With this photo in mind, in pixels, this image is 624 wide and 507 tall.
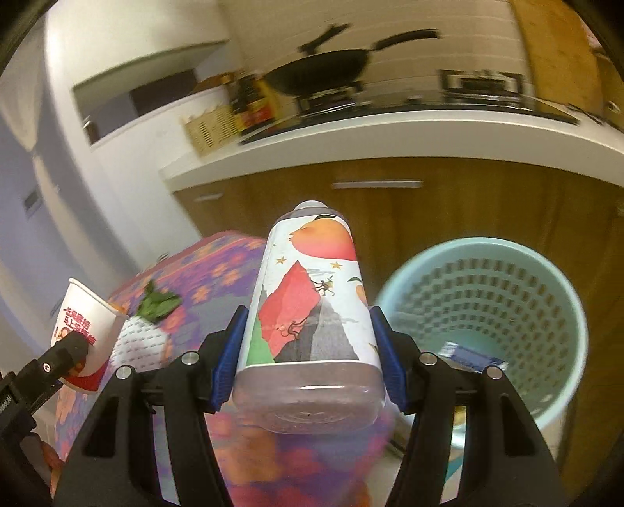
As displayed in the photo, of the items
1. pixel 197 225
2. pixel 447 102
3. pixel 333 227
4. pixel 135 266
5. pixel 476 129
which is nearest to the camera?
pixel 333 227

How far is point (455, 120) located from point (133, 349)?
459 mm

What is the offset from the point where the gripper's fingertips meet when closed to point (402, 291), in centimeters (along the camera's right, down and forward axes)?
(11.3, 1.1, 15.5)

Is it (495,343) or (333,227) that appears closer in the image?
(333,227)

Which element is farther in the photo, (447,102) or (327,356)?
(447,102)

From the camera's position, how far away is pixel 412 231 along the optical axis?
384 millimetres

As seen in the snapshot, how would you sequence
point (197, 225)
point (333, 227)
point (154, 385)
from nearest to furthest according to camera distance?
point (154, 385), point (333, 227), point (197, 225)

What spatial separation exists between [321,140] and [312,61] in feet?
0.89

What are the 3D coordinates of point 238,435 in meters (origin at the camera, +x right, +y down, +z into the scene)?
(-0.055, 0.140, 0.139)

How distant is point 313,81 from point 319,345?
2.033 ft

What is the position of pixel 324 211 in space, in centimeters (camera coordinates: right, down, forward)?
(0.9, -2.8, 15.9)

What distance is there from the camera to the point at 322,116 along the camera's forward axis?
0.49 m

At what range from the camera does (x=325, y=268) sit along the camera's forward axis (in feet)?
0.38

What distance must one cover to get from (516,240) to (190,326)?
18.97 inches

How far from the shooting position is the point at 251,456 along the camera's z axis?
0.406ft

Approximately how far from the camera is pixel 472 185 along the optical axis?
0.897 ft

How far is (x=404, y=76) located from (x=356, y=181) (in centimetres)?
60.8

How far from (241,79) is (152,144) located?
1.502 ft

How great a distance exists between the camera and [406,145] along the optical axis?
27.9 cm

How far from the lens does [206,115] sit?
0.69 meters

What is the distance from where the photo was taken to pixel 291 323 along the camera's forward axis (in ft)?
0.30

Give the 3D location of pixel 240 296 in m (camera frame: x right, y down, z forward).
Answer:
(-0.081, 0.050, 0.265)

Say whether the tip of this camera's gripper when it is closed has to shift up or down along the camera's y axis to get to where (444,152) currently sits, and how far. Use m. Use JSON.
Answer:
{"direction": "up", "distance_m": 0.167}

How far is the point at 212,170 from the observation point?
1.740 ft

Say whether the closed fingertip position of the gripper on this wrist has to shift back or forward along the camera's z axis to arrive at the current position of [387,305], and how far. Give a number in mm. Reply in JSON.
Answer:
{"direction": "forward", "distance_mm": 134}

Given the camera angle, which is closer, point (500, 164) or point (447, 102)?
point (500, 164)

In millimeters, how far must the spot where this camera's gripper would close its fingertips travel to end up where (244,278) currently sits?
182
